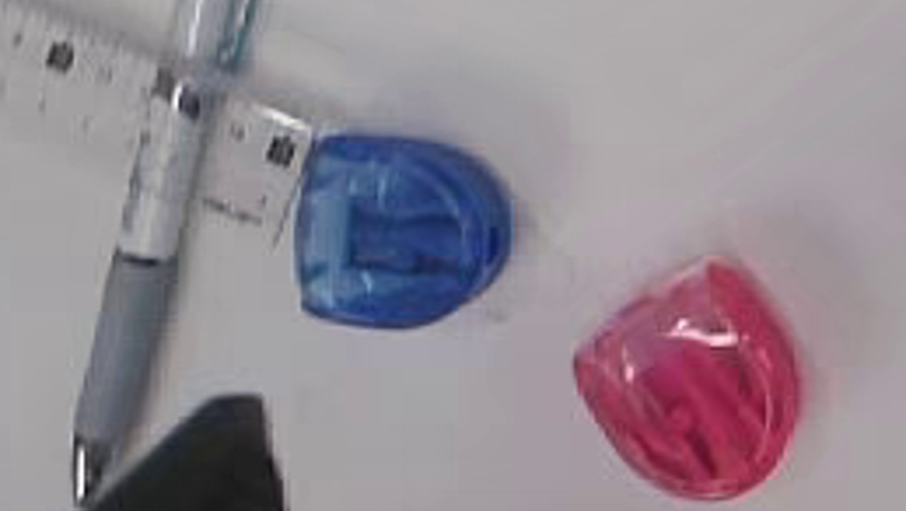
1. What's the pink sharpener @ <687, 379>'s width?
approximately 3.9 cm
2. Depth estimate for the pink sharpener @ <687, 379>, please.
approximately 32.2 cm
